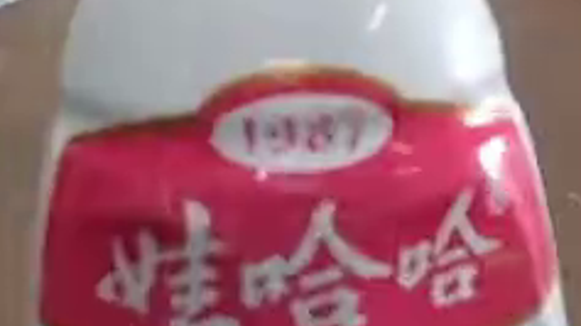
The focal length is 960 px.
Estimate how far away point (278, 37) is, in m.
0.08
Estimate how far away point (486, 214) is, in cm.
8.5
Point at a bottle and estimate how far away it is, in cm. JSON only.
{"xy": [305, 275], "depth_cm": 7.7}
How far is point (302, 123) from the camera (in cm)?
7.9
